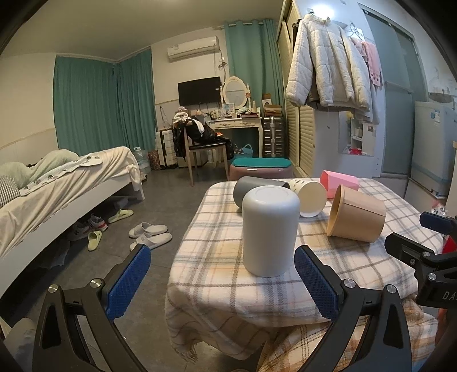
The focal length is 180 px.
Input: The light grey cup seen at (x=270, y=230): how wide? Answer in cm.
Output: 6.5 cm.
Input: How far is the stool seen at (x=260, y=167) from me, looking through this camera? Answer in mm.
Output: 823 mm.
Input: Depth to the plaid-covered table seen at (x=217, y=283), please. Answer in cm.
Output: 20.4 cm.
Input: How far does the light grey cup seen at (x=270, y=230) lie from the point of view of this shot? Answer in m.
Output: 0.178 m.
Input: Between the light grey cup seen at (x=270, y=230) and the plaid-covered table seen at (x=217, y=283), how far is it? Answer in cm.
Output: 9.7 cm.
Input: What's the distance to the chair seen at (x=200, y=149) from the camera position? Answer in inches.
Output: 72.5 in.
